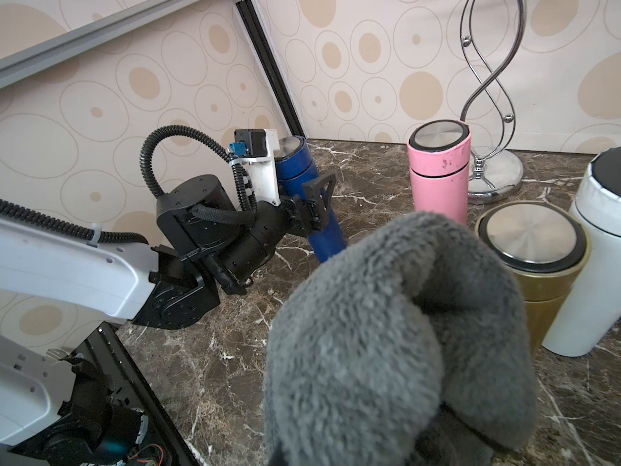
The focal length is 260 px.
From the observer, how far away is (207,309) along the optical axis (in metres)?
0.297

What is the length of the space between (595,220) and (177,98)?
76.4 centimetres

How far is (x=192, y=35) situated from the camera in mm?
640

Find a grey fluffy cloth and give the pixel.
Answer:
(396, 322)

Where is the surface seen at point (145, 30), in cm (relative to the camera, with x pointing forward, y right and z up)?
(57.7, -34.5, 39.9)

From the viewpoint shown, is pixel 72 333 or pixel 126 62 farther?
pixel 72 333

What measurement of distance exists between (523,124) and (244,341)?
0.670m

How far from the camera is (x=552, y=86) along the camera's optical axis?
431 millimetres

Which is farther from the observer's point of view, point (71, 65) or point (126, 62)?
point (126, 62)

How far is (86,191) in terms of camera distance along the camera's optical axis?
56.9cm

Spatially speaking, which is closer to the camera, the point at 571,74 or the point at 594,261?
the point at 594,261

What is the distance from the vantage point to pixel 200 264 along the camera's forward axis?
0.292m

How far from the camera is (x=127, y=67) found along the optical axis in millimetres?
569

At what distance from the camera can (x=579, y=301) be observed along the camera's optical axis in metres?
0.215

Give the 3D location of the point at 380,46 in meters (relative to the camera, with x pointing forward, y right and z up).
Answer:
(0.572, 0.159, 0.392)

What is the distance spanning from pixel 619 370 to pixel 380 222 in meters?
0.361

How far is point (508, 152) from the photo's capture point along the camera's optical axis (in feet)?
1.565

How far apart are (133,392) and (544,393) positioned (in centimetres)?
60.1
